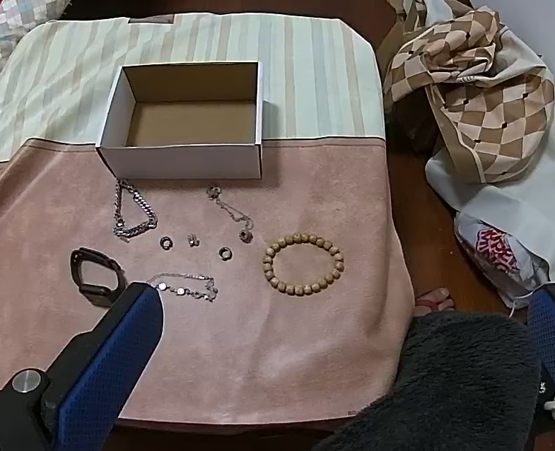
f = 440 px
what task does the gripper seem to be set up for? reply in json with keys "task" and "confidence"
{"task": "picking up the small accessories, probably to put them in the box", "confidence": "medium"}
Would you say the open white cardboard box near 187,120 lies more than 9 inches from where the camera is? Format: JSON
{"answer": true}
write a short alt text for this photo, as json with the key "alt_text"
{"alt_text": "view from above of jewelry and an open box laid out on a cloth-covered surface"}
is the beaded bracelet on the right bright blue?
no, it's tan
